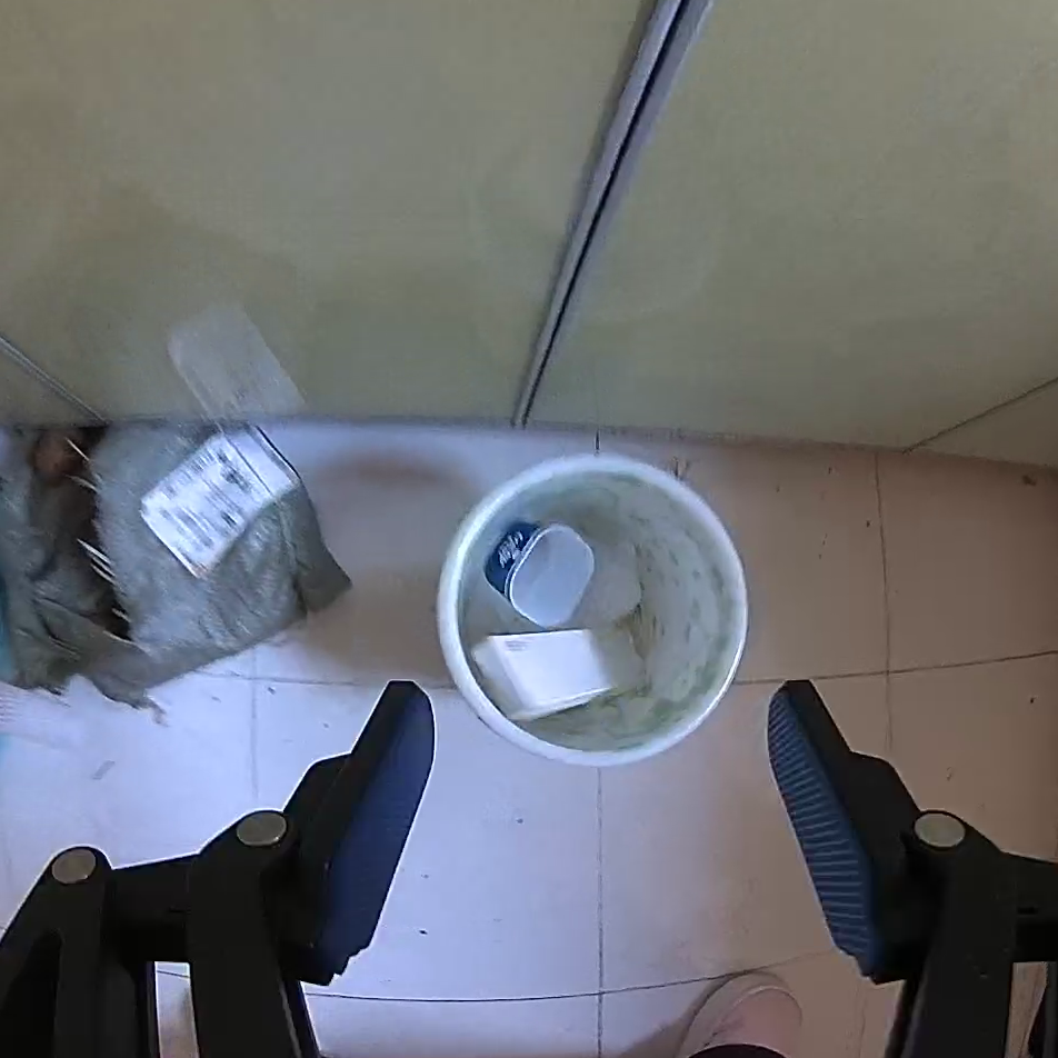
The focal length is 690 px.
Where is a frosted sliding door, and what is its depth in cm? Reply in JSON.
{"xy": [332, 139], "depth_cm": 19.3}
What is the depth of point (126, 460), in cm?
41.8
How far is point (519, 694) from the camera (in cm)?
38.7
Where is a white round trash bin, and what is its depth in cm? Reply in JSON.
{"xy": [694, 621], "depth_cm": 43.6}
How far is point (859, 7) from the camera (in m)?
0.138
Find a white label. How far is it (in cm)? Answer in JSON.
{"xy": [216, 497], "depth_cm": 44.9}
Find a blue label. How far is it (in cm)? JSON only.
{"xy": [510, 552], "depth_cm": 44.2}
